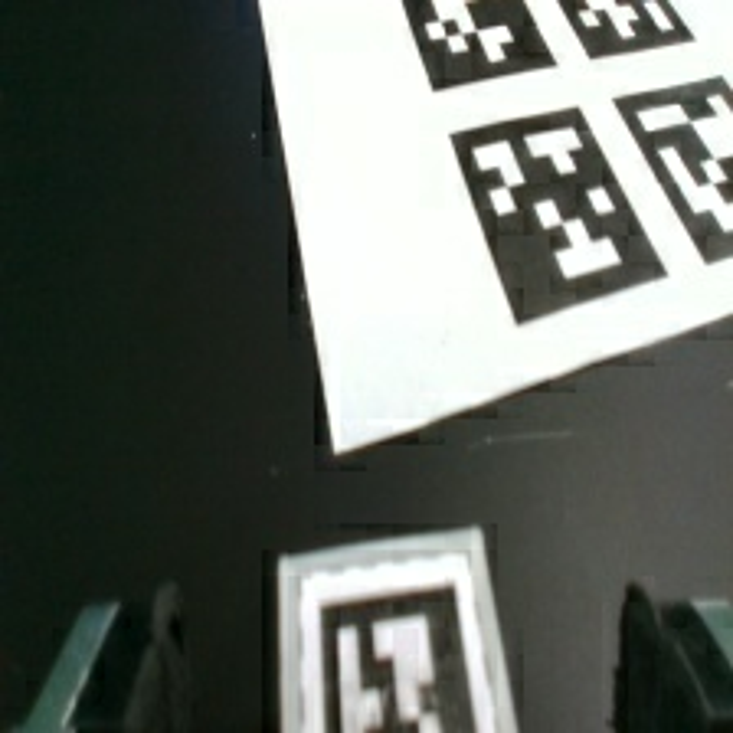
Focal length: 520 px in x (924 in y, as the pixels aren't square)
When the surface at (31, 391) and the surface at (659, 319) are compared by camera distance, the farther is the surface at (659, 319).
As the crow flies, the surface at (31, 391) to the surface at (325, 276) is 7.1 cm.
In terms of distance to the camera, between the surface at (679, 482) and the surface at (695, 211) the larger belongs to the surface at (695, 211).
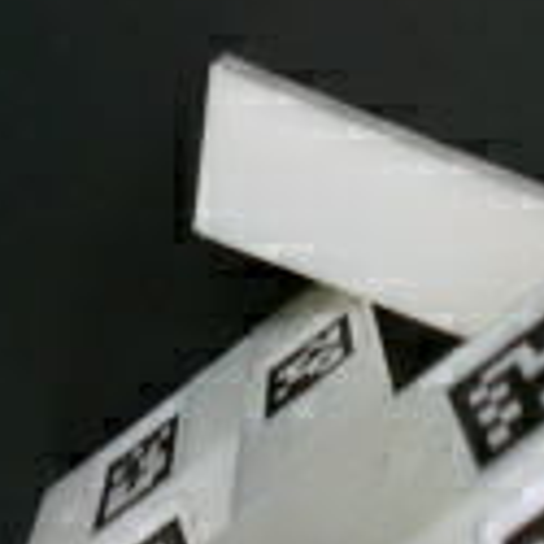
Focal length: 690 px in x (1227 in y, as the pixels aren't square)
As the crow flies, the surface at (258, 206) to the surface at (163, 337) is 4.7 cm.
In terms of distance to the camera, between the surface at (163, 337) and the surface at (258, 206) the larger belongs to the surface at (163, 337).
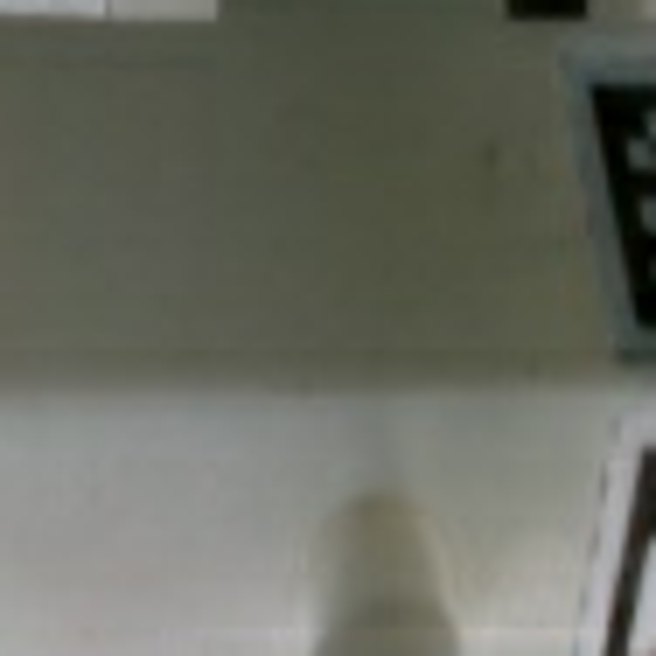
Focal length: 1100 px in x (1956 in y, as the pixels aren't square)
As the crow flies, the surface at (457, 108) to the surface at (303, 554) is 2.9 cm.
